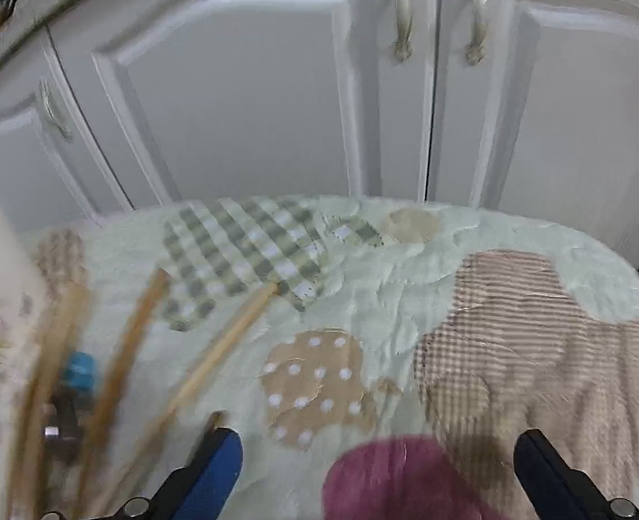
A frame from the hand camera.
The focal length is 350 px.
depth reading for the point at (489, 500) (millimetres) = 88
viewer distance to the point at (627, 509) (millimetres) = 41
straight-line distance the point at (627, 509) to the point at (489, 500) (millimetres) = 55
